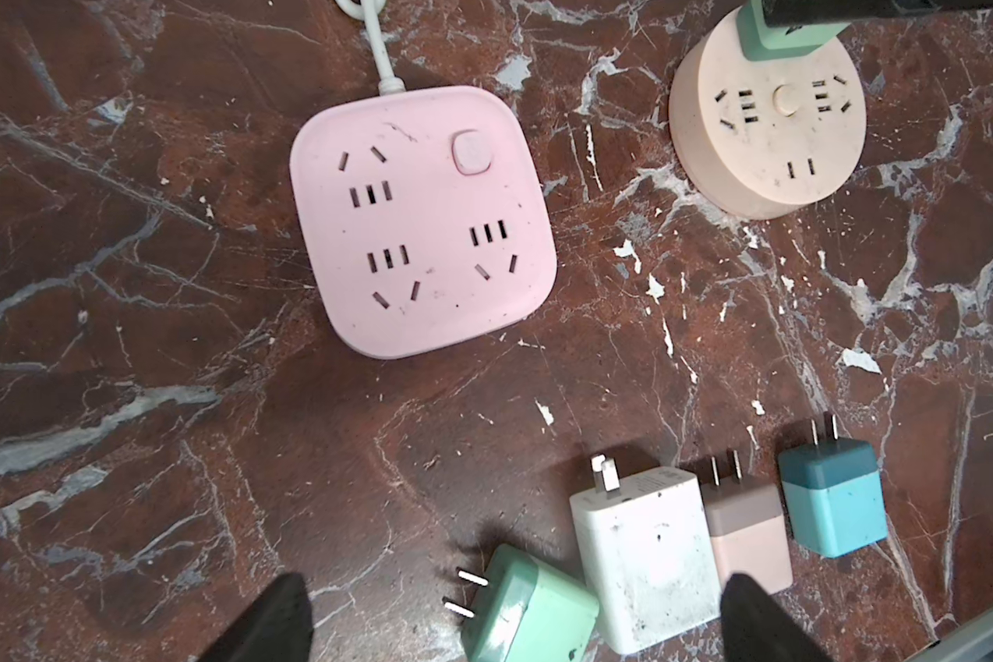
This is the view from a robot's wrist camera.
Operator: Where is the white charger near (641, 519) left-right relative to the gripper fingers, and how far? Write numbers in words.
Robot: two inches right
Operator: Which is closest to the gripper fingers — the pink power strip near (412, 168) or the green plug near (532, 617)?
Robot: the green plug
Operator: How far past the fingertips, in the pointing direction, is the white charger near (641, 519)? Write numbers in words.
Robot: four inches
